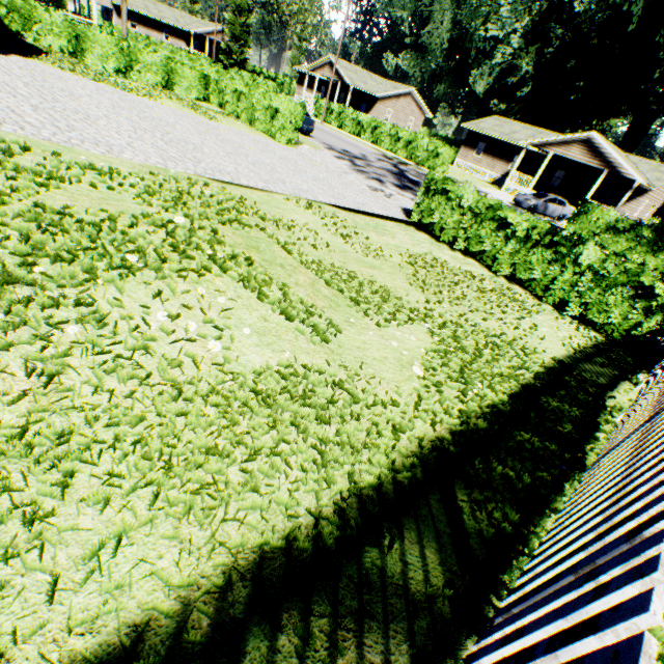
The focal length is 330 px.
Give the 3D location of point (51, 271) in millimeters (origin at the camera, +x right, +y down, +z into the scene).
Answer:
(-2004, -433, 2371)

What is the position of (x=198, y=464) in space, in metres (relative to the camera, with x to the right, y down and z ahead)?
(-0.83, 0.82, 2.07)

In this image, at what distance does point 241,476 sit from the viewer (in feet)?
6.91

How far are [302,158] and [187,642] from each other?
1780 cm

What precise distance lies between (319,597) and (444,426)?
78.2 inches

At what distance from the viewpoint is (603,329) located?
9.20 meters

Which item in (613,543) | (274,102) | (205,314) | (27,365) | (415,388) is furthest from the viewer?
(274,102)

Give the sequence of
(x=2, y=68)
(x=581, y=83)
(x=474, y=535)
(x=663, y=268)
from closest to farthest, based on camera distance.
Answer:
(x=474, y=535) → (x=2, y=68) → (x=663, y=268) → (x=581, y=83)

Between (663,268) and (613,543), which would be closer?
(613,543)

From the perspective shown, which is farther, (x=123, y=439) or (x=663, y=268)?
(x=663, y=268)

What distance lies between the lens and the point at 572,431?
418cm

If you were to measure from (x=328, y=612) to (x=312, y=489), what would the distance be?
64cm

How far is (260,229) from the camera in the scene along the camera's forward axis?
444cm

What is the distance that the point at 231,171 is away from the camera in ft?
28.2

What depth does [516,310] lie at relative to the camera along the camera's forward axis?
827 cm

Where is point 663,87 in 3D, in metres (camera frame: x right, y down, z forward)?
(38.85, -28.63, 38.91)

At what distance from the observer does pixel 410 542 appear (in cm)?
215

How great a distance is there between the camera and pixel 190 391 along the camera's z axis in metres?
2.50

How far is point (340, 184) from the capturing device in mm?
13758

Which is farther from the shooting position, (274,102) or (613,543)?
(274,102)

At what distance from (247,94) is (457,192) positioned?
50.7ft

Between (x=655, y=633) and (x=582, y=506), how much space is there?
0.91 metres

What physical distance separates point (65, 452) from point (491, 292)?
363 inches
